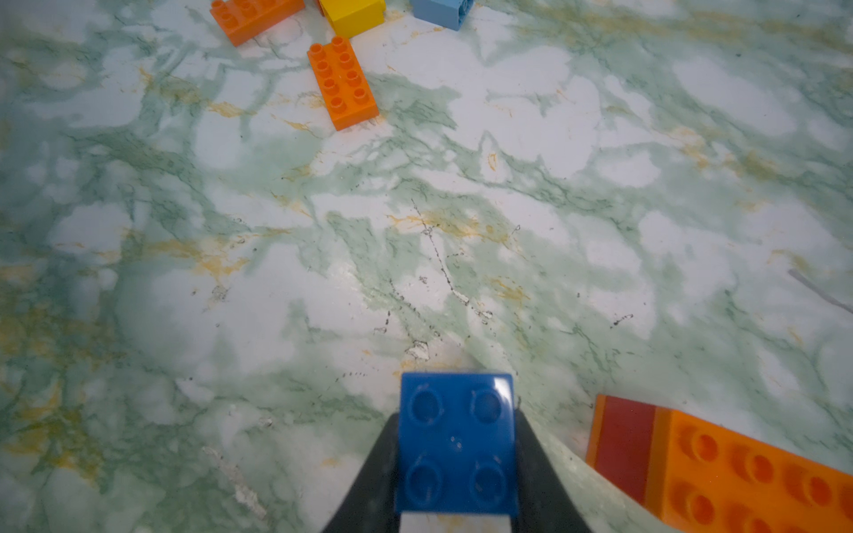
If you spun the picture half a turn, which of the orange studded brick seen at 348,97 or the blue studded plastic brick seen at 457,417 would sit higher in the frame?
The blue studded plastic brick.
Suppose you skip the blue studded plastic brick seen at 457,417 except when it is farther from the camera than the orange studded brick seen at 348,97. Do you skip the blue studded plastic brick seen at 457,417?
Yes.
